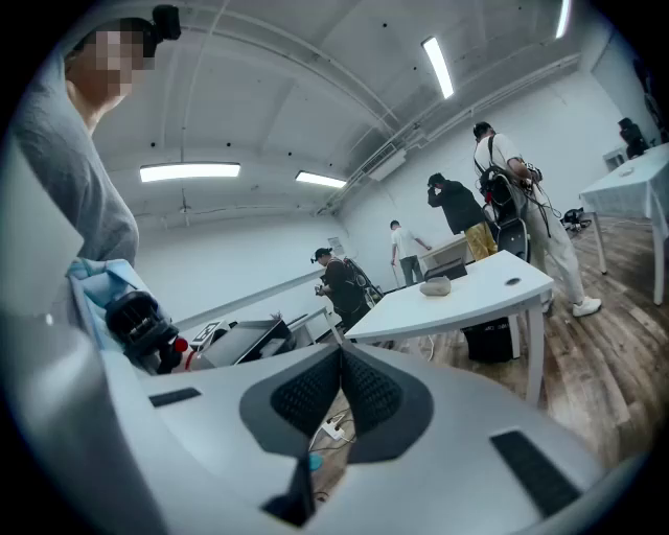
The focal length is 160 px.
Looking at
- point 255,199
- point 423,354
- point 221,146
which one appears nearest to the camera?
point 423,354

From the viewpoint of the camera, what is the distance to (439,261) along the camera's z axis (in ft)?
11.308

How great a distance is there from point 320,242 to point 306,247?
473mm

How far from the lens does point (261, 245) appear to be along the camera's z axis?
10.413ft

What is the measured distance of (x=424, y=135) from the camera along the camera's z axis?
2457 mm

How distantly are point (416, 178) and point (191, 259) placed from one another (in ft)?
16.359

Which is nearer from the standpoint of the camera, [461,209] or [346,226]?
[461,209]

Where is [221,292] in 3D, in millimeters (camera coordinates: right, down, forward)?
(-2052, 476, 2381)

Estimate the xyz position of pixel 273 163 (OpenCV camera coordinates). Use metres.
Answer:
(-1.168, -1.818, 2.442)

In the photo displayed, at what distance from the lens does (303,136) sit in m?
2.268

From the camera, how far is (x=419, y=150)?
302.2 cm

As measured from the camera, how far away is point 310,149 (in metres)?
2.623

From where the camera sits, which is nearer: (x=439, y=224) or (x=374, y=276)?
(x=439, y=224)

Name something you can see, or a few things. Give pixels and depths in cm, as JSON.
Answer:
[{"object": "case", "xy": [445, 271], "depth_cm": 80.3}]

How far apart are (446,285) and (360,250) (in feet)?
14.209

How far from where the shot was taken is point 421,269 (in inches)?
148.75

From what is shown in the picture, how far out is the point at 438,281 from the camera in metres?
0.696

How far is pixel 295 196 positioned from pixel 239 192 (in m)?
1.351
